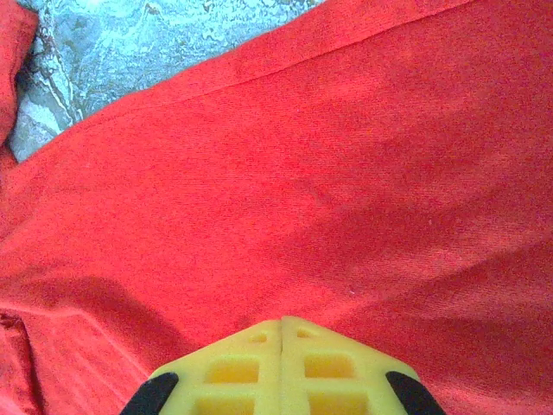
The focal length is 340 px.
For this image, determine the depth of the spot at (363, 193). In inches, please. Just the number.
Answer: 4.0
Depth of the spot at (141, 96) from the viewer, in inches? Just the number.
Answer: 5.8
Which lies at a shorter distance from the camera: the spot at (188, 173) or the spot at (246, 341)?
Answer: spot at (246, 341)
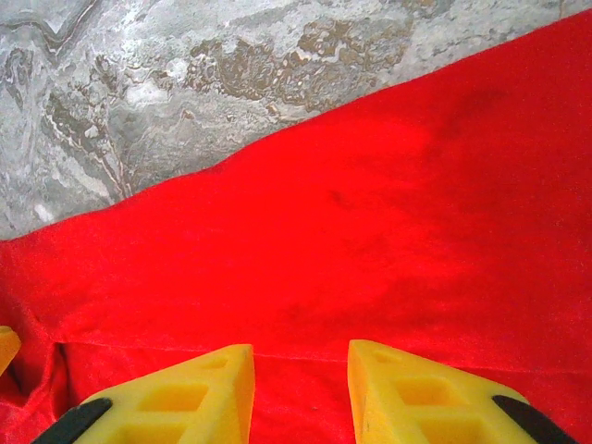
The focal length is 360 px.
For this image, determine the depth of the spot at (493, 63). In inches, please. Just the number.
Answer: 4.7
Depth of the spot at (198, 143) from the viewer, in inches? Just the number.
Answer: 7.8
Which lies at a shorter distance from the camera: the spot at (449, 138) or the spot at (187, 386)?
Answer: spot at (187, 386)
